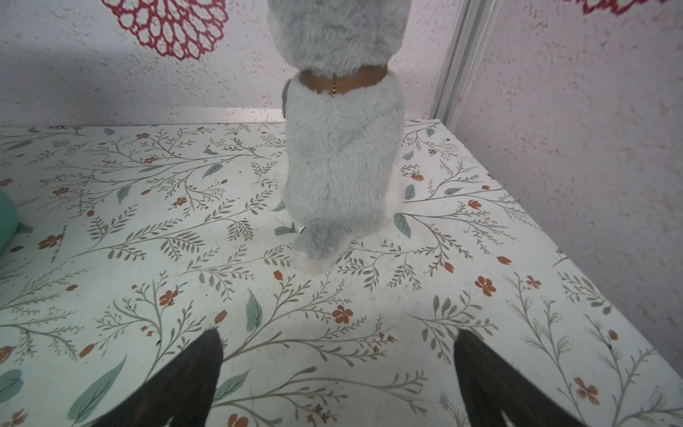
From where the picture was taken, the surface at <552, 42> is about 0.280 meters away.
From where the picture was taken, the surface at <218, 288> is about 0.197 meters away.
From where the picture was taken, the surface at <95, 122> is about 0.422 meters away.
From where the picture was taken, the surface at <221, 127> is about 0.392 meters away.
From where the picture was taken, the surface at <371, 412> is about 0.144 meters away.
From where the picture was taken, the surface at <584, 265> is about 0.257 meters away.
